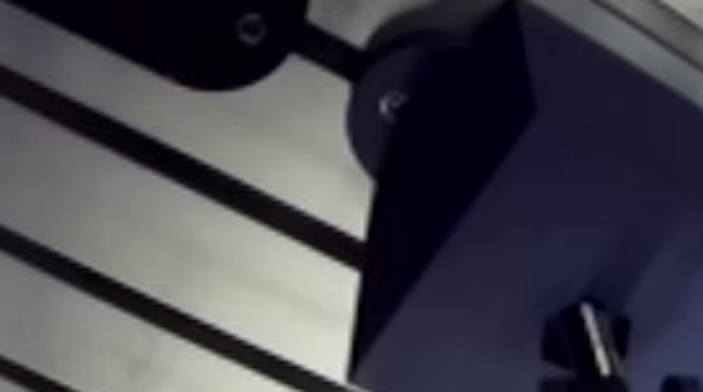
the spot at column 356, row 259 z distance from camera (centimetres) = 28.5
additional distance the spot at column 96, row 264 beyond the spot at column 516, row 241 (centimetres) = 9.8
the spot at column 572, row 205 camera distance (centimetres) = 18.5
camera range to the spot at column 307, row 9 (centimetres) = 24.3
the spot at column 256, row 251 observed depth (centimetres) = 28.1
